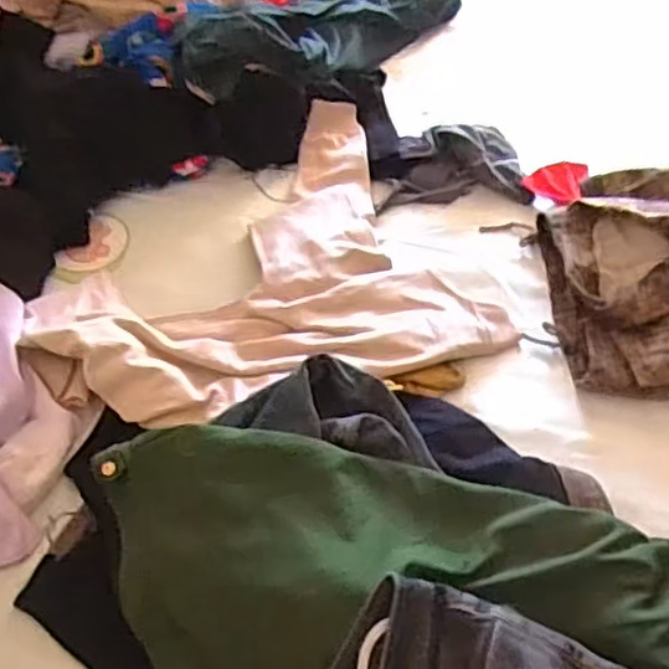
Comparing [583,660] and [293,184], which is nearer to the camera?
[583,660]

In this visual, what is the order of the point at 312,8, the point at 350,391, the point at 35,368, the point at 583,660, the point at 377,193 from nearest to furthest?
1. the point at 583,660
2. the point at 350,391
3. the point at 35,368
4. the point at 377,193
5. the point at 312,8

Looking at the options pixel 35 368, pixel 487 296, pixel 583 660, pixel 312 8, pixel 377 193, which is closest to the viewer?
pixel 583 660

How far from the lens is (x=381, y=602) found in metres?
0.721

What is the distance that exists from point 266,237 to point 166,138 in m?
0.283

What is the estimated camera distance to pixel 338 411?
33.87 inches

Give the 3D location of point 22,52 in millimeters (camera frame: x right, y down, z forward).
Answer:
(-501, -453, 1301)

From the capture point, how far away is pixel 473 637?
69.4 centimetres

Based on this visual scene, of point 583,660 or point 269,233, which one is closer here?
point 583,660

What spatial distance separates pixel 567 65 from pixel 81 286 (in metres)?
0.902

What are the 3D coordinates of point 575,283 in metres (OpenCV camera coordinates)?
(0.303, -0.064, 1.023)

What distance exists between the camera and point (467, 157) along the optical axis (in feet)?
4.025

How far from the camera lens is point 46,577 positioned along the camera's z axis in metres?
0.877

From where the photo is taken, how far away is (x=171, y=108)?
1.276m

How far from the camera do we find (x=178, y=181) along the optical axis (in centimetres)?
128.1

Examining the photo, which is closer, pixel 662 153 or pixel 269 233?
pixel 269 233

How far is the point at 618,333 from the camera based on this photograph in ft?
3.230

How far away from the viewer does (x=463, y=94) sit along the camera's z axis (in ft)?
4.489

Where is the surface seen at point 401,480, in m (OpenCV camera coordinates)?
(0.069, 0.151, 0.828)

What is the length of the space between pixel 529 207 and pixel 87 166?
2.198 feet

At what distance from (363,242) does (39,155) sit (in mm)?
534

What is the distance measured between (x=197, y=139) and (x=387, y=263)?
0.406 m

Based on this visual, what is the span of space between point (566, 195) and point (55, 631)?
0.871 m
